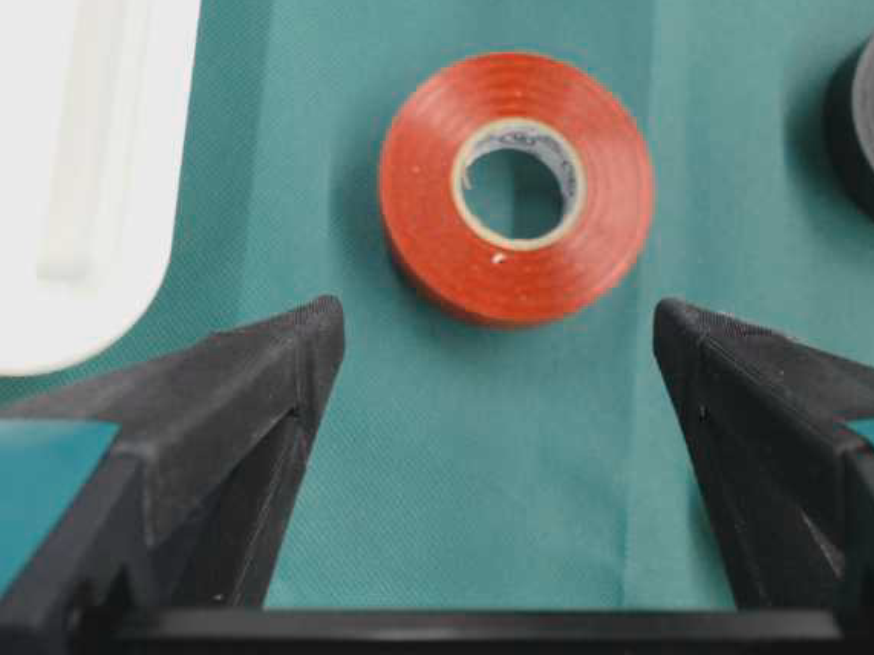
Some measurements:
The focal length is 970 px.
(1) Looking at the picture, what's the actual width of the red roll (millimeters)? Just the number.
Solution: 74
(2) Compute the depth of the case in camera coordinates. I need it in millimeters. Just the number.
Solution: 261
